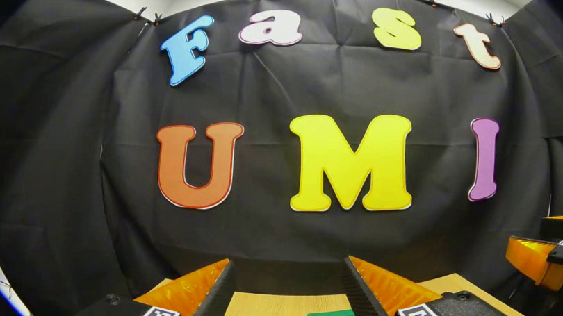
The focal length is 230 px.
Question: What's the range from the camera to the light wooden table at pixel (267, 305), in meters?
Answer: ~0.514 meters

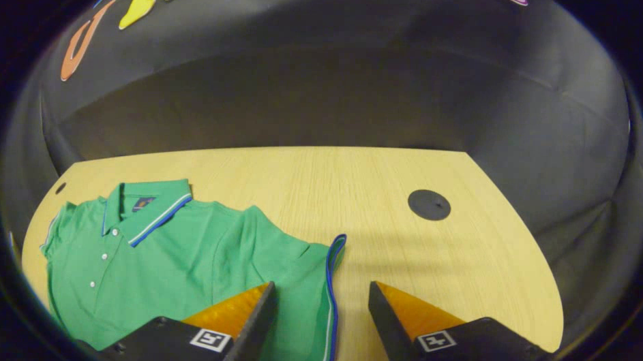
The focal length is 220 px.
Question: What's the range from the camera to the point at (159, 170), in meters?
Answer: ~0.302 meters

